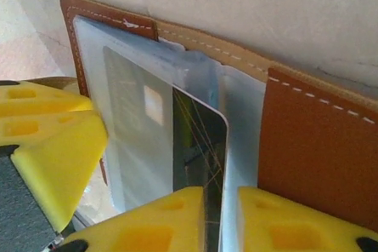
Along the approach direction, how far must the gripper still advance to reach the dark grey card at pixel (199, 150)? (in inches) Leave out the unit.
0.3
